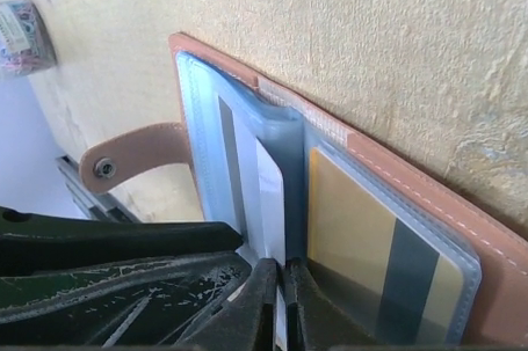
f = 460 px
**Question:** Which direction, left or right, aligns the end effector with the card holder near [526, 295]?
**Answer:** Right.

**Question:** From where this photo was taken, how far away is the card holder near [526, 295] (m)?
**Answer:** 0.080 m.

